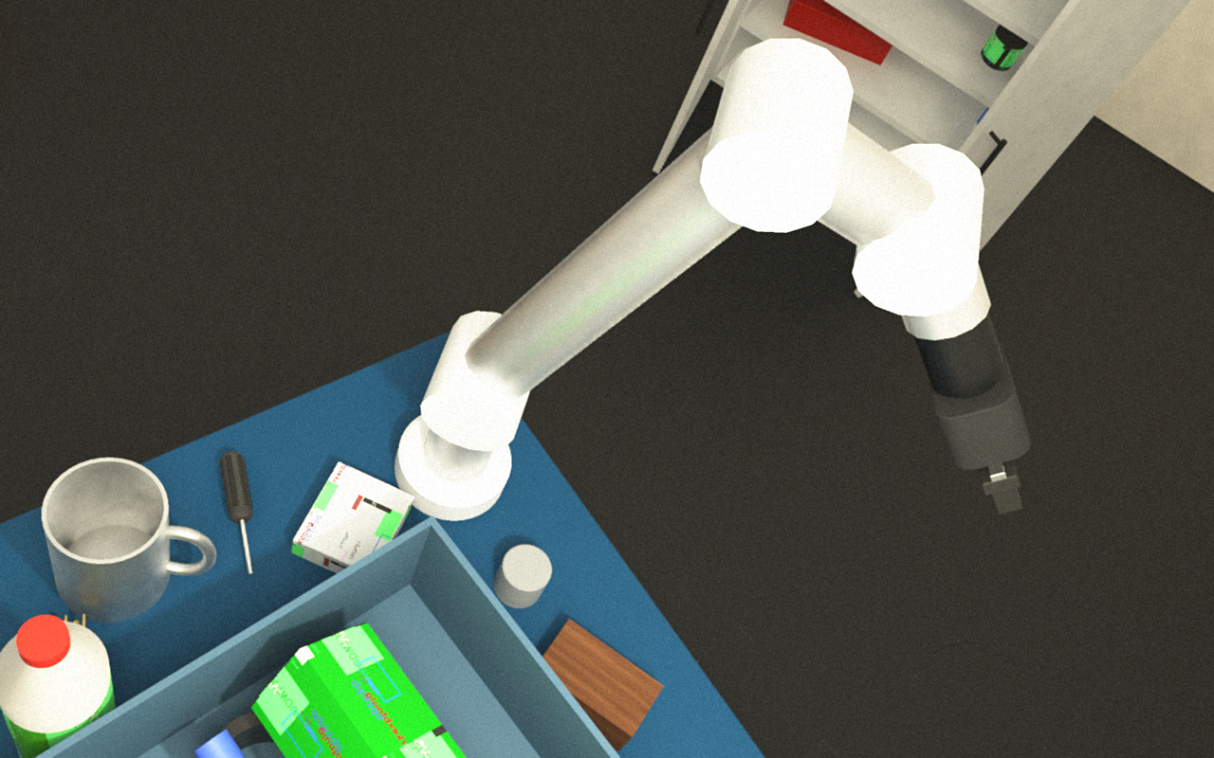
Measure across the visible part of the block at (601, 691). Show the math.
Real span ≈ 9.5 cm
Endpoints: (546, 651), (642, 720)
Apparent span = √((642 − 546)² + (720 − 651)²) = 118 px
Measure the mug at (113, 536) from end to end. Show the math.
Real span ≈ 12.8 cm
Endpoints: (70, 469), (156, 601)
Apparent span = √((156 − 70)² + (601 − 469)²) = 158 px
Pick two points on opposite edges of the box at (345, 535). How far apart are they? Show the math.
Real span ≈ 8.7 cm
Endpoints: (329, 569), (374, 478)
Apparent span = √((374 − 329)² + (569 − 478)²) = 102 px
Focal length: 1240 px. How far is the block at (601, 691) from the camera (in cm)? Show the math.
Distance = focal length × real span ÷ apparent span = 1240 × 9.5 ÷ 118 = 99.8 cm
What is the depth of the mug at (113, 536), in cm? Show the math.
Distance = focal length × real span ÷ apparent span = 1240 × 12.8 ÷ 158 = 100.5 cm
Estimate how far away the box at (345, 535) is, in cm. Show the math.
Distance = focal length × real span ÷ apparent span = 1240 × 8.7 ÷ 102 = 105.8 cm
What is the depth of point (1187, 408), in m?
2.551
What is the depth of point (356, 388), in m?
1.151
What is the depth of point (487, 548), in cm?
110.1
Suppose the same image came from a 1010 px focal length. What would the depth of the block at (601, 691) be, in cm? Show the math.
Distance = focal length × real span ÷ apparent span = 1010 × 9.5 ÷ 118 = 81.3 cm
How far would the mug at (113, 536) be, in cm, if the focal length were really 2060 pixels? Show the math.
Distance = focal length × real span ÷ apparent span = 2060 × 12.8 ÷ 158 = 166.9 cm
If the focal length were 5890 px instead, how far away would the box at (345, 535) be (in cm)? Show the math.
Distance = focal length × real span ÷ apparent span = 5890 × 8.7 ÷ 102 = 502.4 cm
